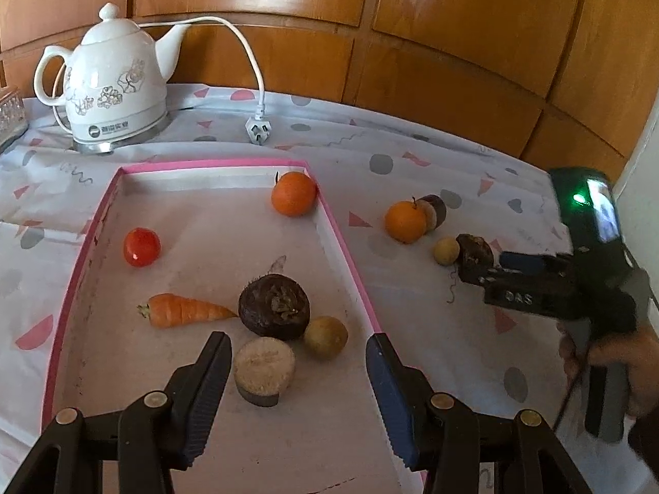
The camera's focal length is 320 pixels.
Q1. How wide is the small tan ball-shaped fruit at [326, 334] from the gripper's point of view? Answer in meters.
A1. Close to 0.024 m.

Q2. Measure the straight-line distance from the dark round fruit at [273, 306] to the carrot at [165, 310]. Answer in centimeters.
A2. ~6.6 cm

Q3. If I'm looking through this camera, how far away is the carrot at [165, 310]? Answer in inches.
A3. I'd estimate 6.9 in.

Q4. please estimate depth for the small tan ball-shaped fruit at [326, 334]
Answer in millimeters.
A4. It's 174 mm away.

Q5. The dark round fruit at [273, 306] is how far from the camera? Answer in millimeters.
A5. Roughly 183 mm from the viewpoint.

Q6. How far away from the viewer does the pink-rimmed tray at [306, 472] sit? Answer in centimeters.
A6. Somewhere near 13.7 cm.

